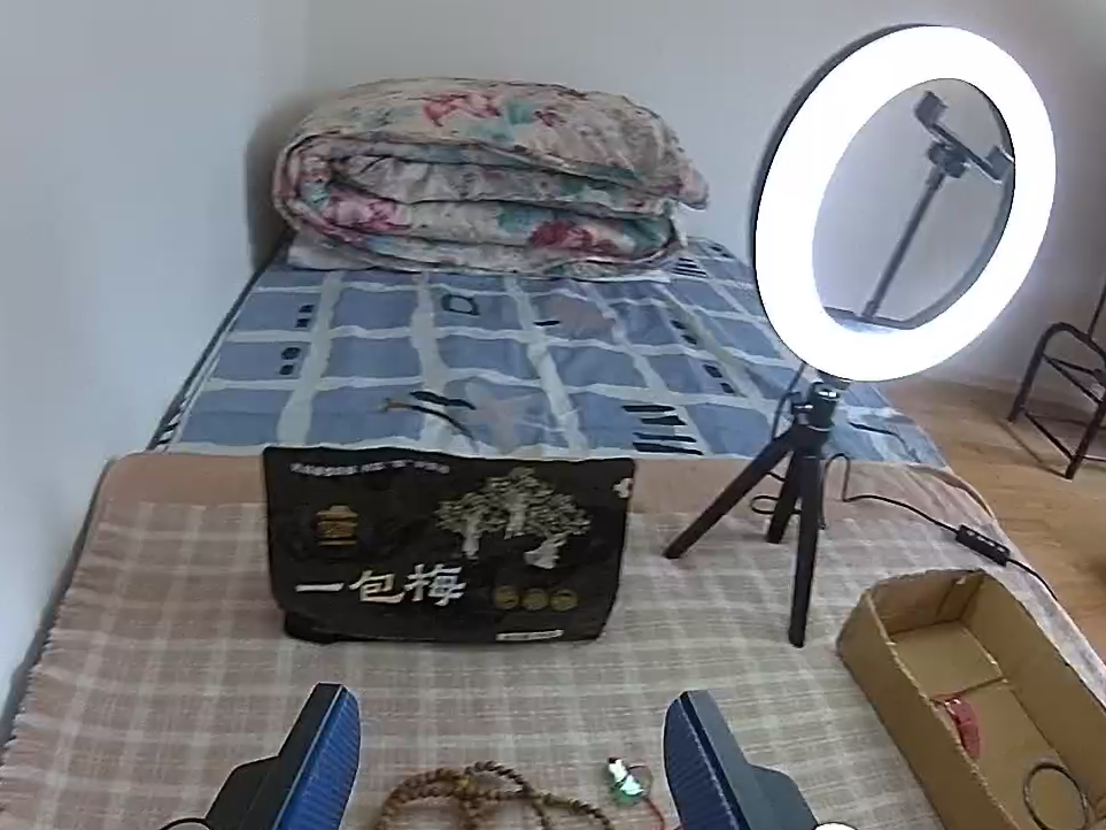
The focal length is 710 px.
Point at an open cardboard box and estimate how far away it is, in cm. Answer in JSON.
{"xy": [872, 632], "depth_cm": 47.0}
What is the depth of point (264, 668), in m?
0.456
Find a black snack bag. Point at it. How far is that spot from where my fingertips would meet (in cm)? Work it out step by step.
Where the fingertips would meet: at (504, 707), depth ≈ 13.1 cm
Black snack bag: at (445, 543), depth ≈ 46.1 cm
Forward = object depth - fingertip depth = 46.1 - 13.1 = 33.0 cm
Right of the fingertips ≈ -3.9 cm
Down from the fingertips ≈ -2.1 cm
Total distance = sqrt(forward^2 + right^2 + down^2) = sqrt(33.0^2 + (-3.9)^2 + (-2.1)^2) = 33.3 cm
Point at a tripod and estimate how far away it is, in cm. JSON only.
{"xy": [809, 473], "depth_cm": 50.2}
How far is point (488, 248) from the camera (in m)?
1.163
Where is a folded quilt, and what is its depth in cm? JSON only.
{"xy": [492, 177], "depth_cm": 108.5}
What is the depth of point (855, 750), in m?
0.445
